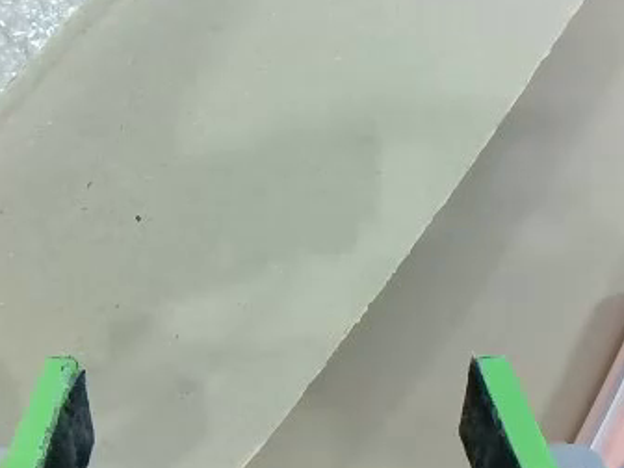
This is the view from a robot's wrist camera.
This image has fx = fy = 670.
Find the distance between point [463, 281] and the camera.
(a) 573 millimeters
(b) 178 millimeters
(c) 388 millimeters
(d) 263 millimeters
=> (d)
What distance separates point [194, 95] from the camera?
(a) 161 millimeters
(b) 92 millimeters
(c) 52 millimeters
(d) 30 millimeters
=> (a)
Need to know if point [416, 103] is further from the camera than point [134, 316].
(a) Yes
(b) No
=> (a)
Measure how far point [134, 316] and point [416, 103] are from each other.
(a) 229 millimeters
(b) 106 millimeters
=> (b)
